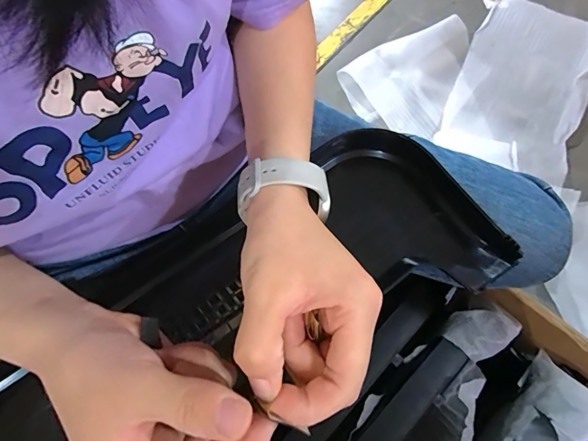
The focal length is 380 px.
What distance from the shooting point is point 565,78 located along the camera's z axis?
88.9cm

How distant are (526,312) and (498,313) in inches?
1.72

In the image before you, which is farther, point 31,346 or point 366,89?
point 366,89

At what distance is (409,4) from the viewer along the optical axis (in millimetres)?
1039

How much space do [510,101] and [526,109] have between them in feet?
0.140

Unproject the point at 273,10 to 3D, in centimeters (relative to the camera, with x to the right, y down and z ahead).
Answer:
(-1.6, -16.5, 28.5)

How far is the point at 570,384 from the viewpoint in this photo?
1.671 feet

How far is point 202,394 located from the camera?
7.18 inches

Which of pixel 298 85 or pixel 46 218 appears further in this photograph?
pixel 298 85

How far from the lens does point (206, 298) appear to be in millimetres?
361

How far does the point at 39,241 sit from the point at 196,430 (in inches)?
8.16

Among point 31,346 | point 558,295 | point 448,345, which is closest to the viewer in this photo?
point 31,346

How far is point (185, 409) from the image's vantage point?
180 mm

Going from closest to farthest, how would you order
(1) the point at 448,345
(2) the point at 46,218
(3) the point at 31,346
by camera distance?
(3) the point at 31,346 < (2) the point at 46,218 < (1) the point at 448,345

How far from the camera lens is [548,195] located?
0.408 meters

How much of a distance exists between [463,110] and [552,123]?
0.206 meters

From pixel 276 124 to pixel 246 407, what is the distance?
0.548ft

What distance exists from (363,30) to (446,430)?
92.2 centimetres

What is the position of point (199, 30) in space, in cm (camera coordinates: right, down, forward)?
(-5.3, -10.8, 20.9)

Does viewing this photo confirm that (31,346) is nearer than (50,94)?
No

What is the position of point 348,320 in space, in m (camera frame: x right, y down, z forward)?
(0.027, 0.046, 0.187)

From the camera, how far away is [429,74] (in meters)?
0.881

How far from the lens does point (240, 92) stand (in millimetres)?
314
